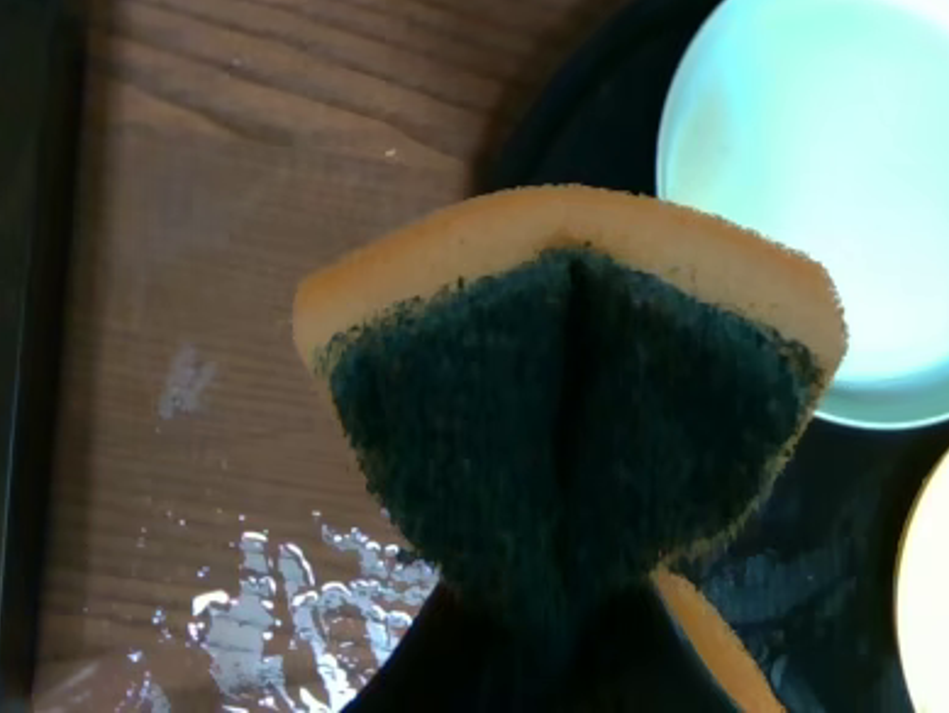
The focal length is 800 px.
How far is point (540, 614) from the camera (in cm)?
6.9
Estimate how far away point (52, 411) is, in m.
0.267
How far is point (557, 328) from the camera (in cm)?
6.8
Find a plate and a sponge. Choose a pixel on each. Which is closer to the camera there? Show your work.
Plate: at (874, 123), depth ≈ 31.7 cm
Sponge: at (572, 347), depth ≈ 6.9 cm
Depths: 6.9 < 31.7
Answer: sponge
